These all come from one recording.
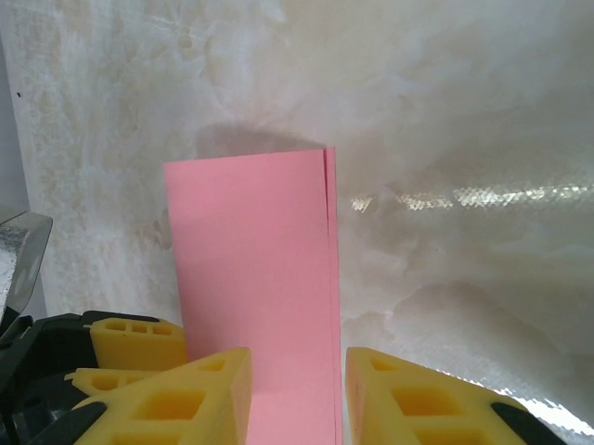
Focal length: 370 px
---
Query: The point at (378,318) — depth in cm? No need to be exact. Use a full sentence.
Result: The point at (378,318) lies at roughly 12 cm from the camera.
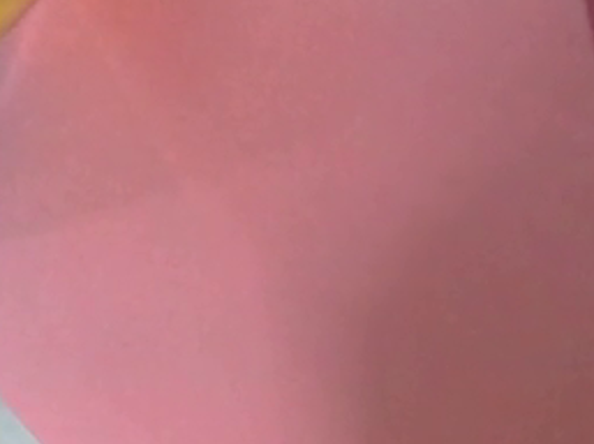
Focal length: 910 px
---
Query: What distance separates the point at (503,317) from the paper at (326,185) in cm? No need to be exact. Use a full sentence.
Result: A straight line from the point at (503,317) to the paper at (326,185) would be 2 cm long.
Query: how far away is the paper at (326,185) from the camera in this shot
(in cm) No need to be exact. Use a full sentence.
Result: From the viewpoint of this photo, the paper at (326,185) is 8 cm away.
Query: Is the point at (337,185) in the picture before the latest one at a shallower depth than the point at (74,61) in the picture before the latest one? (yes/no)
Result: yes
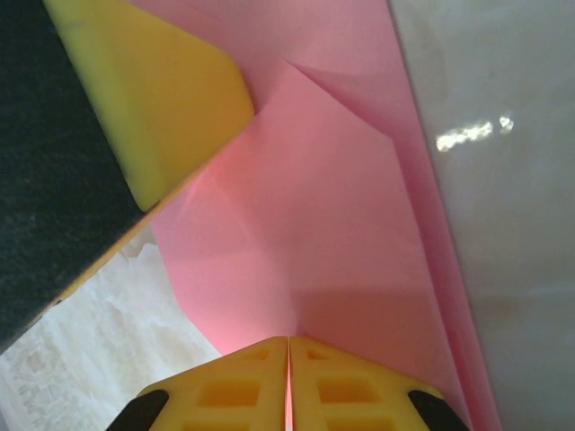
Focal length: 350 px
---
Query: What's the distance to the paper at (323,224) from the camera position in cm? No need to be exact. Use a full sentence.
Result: The estimated depth of the paper at (323,224) from the camera is 8 cm.
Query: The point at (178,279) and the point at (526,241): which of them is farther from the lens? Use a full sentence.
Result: Of the point at (178,279) and the point at (526,241), the camera is farther from the point at (178,279).
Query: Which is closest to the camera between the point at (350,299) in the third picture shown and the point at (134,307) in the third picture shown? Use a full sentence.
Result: From the camera's viewpoint, the closer of the point at (350,299) in the third picture shown and the point at (134,307) in the third picture shown is the point at (350,299) in the third picture shown.
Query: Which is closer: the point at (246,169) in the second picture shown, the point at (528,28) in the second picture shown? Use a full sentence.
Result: Comparing how far the point at (246,169) in the second picture shown and the point at (528,28) in the second picture shown are from the camera, the nearer is the point at (528,28) in the second picture shown.
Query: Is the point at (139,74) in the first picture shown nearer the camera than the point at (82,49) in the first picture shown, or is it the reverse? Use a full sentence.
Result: Looking at the point at (139,74) in the first picture shown and the point at (82,49) in the first picture shown, the camera sits closer to the point at (139,74) in the first picture shown.
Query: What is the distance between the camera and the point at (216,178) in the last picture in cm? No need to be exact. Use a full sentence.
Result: The point at (216,178) in the last picture appears at a camera distance of 9 cm.
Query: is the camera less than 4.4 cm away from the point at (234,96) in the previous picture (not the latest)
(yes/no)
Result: no
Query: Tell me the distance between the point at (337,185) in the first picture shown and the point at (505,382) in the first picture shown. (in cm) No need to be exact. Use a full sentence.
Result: Measured point to point, the point at (337,185) in the first picture shown and the point at (505,382) in the first picture shown are 8 cm apart.
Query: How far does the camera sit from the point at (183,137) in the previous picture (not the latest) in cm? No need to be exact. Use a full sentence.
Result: The point at (183,137) in the previous picture (not the latest) sits 9 cm from the camera.
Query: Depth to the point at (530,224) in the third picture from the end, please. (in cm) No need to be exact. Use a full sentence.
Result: Along the camera's viewing axis, the point at (530,224) in the third picture from the end is 9 cm out.
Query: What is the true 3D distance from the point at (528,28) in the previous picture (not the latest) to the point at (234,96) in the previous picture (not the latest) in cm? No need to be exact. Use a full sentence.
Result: The point at (528,28) in the previous picture (not the latest) and the point at (234,96) in the previous picture (not the latest) are 3 cm apart.
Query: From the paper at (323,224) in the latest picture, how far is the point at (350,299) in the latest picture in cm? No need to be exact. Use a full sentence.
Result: The vector from the paper at (323,224) in the latest picture to the point at (350,299) in the latest picture has a length of 2 cm.
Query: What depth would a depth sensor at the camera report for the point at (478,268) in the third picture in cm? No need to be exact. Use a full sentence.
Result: The range from the camera to the point at (478,268) in the third picture is 6 cm.
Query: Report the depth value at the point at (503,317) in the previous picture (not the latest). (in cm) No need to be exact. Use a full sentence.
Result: The point at (503,317) in the previous picture (not the latest) sits 7 cm from the camera.
